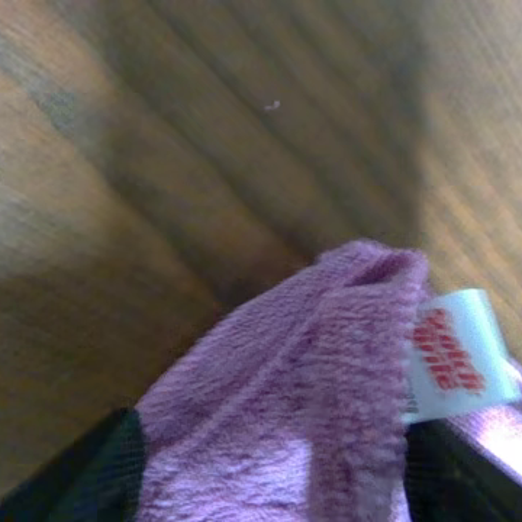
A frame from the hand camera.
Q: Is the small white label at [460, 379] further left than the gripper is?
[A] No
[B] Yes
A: [A] No
